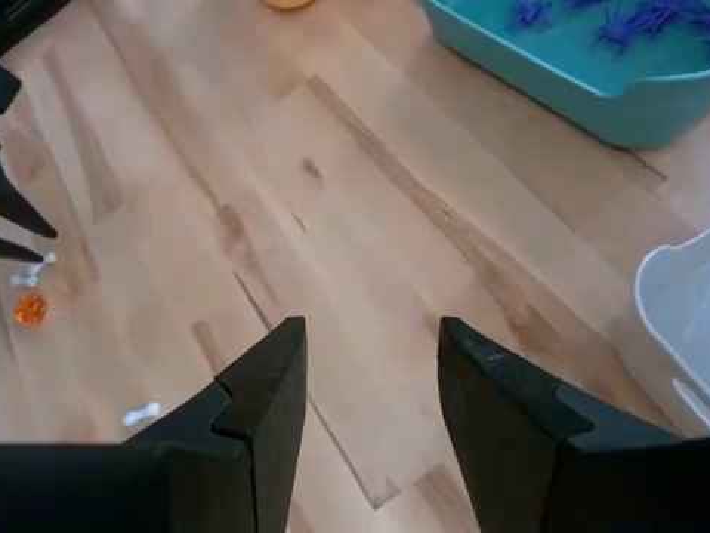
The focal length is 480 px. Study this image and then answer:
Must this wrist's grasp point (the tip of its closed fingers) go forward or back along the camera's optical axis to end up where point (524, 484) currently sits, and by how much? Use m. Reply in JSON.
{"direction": "back", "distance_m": 0.040}

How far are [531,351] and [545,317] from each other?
0.020 meters

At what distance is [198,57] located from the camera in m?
0.400

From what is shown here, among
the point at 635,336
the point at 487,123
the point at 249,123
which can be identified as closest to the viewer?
the point at 635,336

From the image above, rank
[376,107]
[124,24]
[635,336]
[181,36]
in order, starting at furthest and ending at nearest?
1. [124,24]
2. [181,36]
3. [376,107]
4. [635,336]

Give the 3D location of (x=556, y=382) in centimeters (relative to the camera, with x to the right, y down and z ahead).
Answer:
(3.2, 1.8, 7.7)

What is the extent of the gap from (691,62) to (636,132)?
7.1 centimetres

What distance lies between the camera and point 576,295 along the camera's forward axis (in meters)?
0.256

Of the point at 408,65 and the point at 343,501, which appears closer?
the point at 343,501

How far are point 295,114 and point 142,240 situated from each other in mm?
146

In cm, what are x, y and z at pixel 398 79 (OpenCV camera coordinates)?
(3.0, -13.1, 33.6)

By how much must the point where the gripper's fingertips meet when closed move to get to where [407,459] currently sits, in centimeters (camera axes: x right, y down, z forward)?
(2.1, 8.2, 14.0)

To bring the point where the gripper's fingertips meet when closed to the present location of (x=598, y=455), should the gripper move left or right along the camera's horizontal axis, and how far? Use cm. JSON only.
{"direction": "right", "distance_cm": 2.2}

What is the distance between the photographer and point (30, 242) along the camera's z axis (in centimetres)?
37.9

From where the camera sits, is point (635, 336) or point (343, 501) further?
point (343, 501)

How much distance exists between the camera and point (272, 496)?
0.071 meters

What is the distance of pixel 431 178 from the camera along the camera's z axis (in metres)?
0.302

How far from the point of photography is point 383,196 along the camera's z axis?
12.08 inches

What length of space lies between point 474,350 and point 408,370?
181 millimetres

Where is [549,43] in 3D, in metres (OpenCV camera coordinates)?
(0.124, -0.142, 0.308)

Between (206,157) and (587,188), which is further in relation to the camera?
(206,157)

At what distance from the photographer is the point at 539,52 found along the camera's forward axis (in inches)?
12.10

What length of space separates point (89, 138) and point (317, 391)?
0.306m

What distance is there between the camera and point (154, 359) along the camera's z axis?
31.0 cm

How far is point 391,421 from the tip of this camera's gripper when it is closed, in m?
0.163

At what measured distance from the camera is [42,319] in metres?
0.347

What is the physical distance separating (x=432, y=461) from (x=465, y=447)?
17.1 cm
